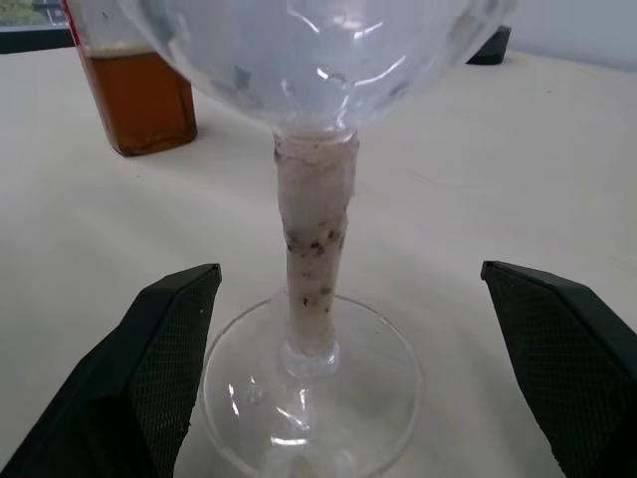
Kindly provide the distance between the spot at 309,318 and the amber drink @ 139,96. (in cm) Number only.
21.9
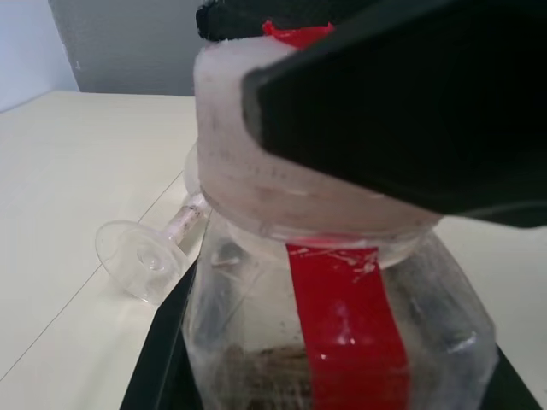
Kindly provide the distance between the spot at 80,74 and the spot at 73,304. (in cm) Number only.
70.0
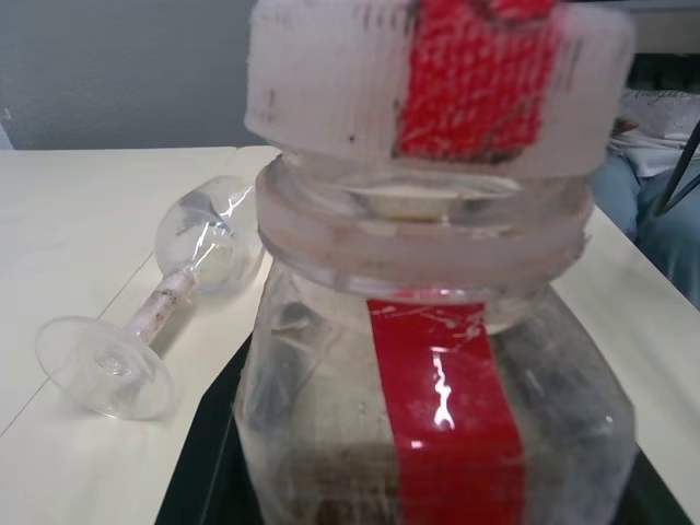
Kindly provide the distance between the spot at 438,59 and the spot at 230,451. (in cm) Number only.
7.5
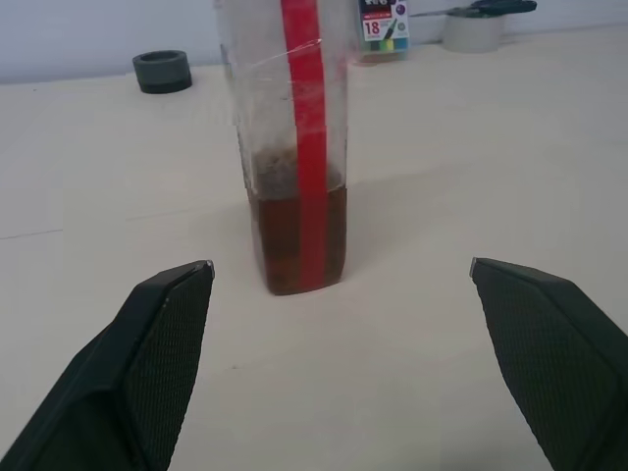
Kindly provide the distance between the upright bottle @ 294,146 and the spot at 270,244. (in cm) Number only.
5.0
